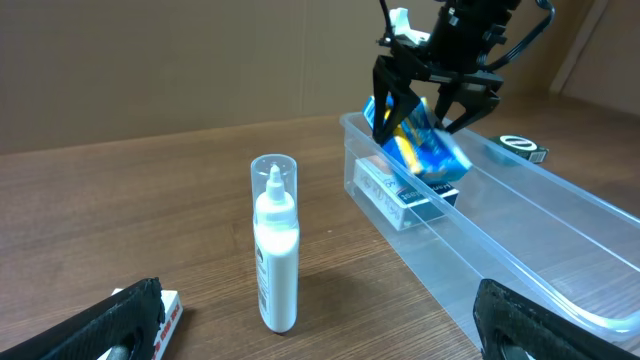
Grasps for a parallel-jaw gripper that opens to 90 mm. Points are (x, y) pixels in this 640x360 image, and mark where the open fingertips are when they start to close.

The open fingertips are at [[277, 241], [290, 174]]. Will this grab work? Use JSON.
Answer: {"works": true}

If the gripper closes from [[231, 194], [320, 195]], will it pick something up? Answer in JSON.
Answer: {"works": true}

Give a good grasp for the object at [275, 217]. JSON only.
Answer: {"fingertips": [[235, 210], [313, 206]]}

